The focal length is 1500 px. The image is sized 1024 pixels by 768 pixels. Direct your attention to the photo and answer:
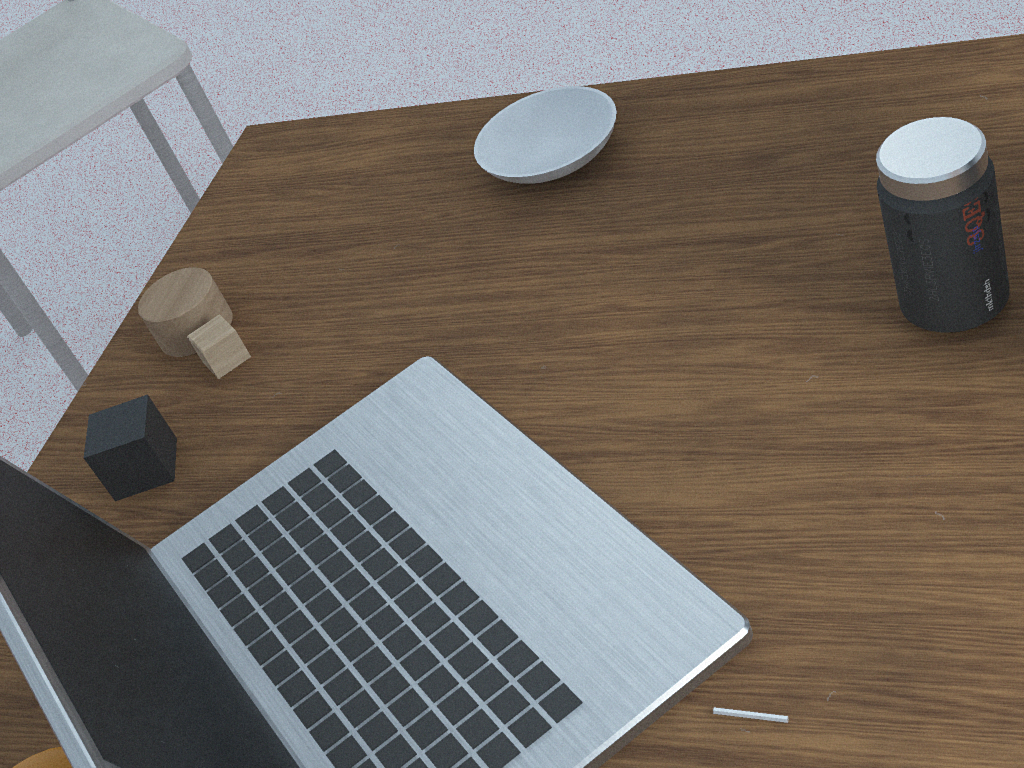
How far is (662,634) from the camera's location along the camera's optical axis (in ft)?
2.406

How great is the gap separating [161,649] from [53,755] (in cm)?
7.1

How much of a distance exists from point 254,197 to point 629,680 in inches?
23.66

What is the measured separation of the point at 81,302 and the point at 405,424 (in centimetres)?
191.5

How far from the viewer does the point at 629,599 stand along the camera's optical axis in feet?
2.479

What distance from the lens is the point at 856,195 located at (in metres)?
0.947

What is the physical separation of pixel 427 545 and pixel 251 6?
2746 millimetres

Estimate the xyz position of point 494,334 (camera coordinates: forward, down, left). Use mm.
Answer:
(961, -32, 11)

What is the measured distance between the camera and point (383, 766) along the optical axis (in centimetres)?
72.9

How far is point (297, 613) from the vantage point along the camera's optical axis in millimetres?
820

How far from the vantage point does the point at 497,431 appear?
87.6 cm

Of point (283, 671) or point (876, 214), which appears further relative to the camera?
point (876, 214)

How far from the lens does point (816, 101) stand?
103.3cm

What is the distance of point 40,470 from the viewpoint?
101.0 cm

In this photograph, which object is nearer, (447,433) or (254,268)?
(447,433)

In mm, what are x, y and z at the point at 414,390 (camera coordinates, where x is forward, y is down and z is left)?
(927, 4, 60)
